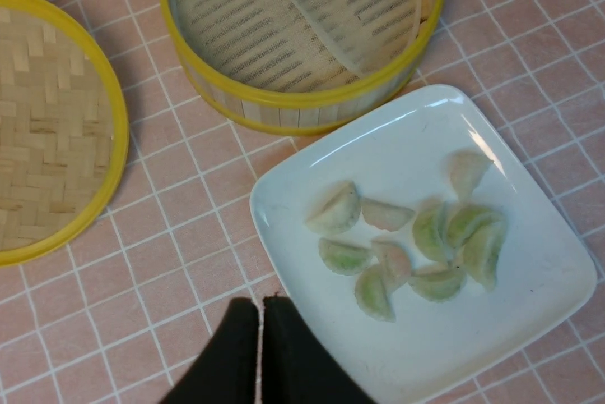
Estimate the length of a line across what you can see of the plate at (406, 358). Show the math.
Actual size ≈ 24.0 cm
Opposite edges: (342, 126), (495, 363)
Size in the image = √((495 − 342)² + (363 − 126)²) = 282 px
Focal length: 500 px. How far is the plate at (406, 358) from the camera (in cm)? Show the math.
Depth = focal length × actual size ÷ size in the image = 500 × 24.0 ÷ 282 = 42.6 cm
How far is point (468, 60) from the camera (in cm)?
50.5
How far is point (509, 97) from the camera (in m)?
0.491
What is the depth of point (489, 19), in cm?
51.6
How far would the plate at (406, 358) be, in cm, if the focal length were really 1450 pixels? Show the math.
Depth = focal length × actual size ÷ size in the image = 1450 × 24.0 ÷ 282 = 123.4 cm
